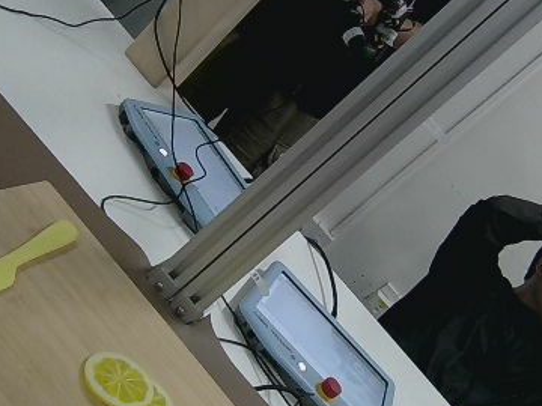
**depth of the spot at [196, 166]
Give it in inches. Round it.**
46

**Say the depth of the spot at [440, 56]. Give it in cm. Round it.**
58

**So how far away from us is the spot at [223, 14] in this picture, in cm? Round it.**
130

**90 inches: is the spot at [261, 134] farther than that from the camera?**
no

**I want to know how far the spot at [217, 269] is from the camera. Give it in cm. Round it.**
68

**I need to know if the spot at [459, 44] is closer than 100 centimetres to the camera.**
yes

